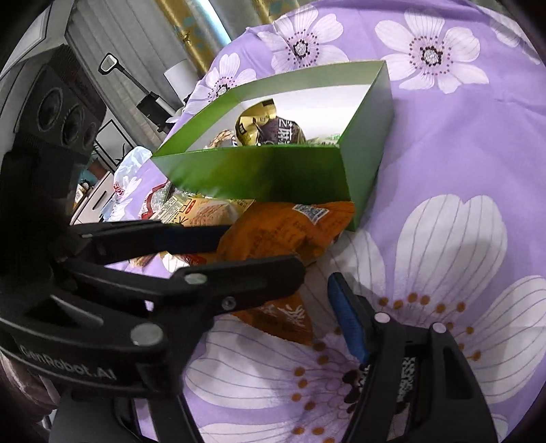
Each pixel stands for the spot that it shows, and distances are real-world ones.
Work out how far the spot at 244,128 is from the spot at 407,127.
0.176m
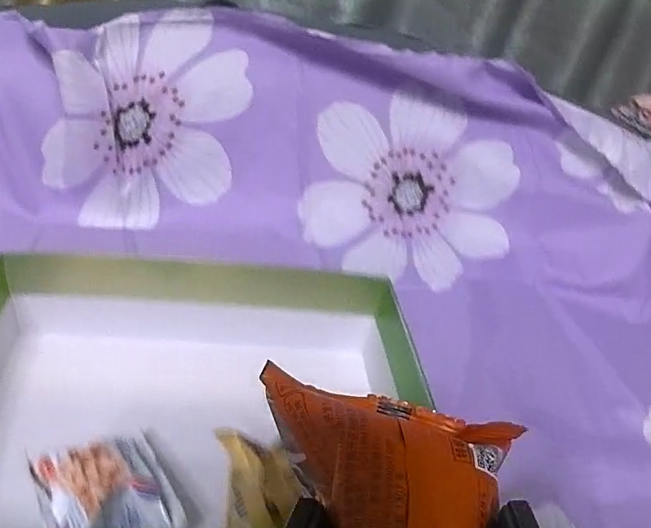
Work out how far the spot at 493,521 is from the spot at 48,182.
0.526m
